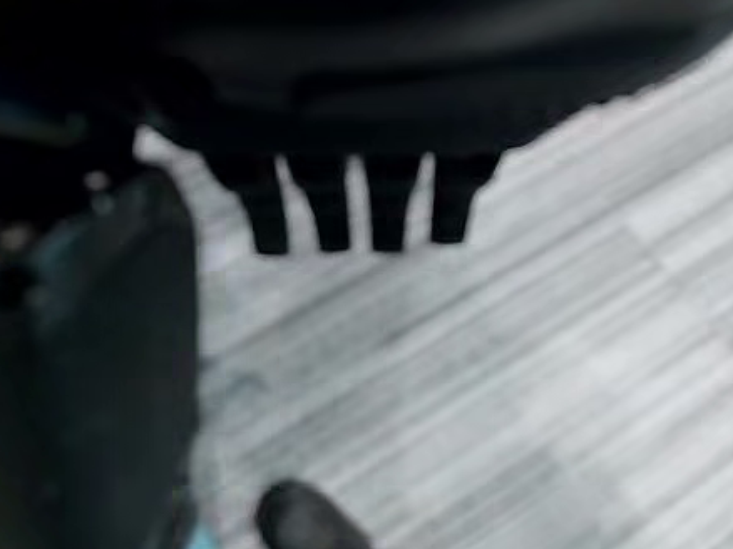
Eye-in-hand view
The spot at pixel (168, 432) vs the spot at pixel (121, 226): how much deeper into the scene is the first? 2.2 cm
The spot at pixel (231, 350) vs the spot at pixel (233, 64): how much deeper into the scene is the first? 46.6 cm
The spot at pixel (258, 298) vs the spot at pixel (184, 424): how much deeper into the scene is the first? 44.3 cm
How far does the camera sit from the spot at pixel (449, 499)? 47.5 cm
